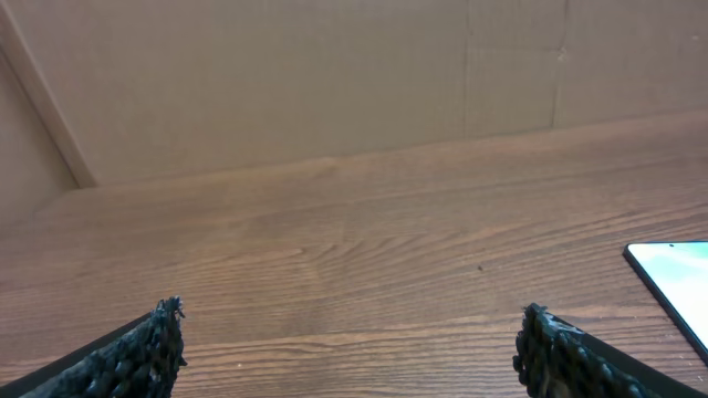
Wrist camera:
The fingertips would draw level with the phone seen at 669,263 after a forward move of 17.7 cm.
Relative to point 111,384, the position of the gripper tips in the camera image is higher.
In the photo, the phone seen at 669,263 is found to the right of the gripper.
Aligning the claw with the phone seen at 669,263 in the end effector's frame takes 26.8 cm to the right and 10.9 cm down.
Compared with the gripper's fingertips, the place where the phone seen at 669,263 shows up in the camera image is higher.
